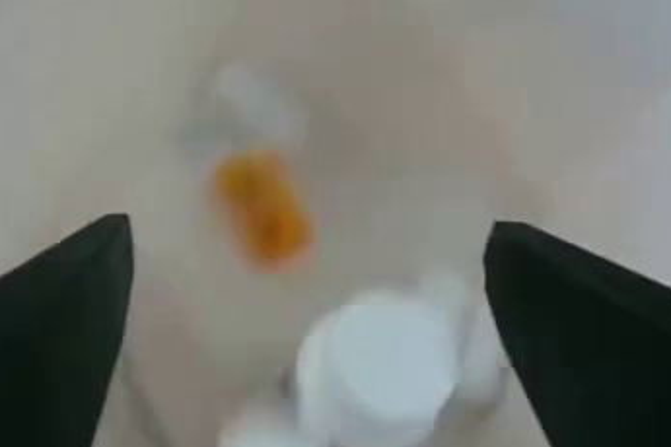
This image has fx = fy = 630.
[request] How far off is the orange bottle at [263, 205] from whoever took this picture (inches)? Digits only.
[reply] 15.6
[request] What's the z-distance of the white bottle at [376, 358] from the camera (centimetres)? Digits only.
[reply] 23.7
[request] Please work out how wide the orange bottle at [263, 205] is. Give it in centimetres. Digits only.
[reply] 4.6
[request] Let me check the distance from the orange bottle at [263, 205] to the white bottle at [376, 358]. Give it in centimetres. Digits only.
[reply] 16.8
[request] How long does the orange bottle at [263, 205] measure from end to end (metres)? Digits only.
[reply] 0.081
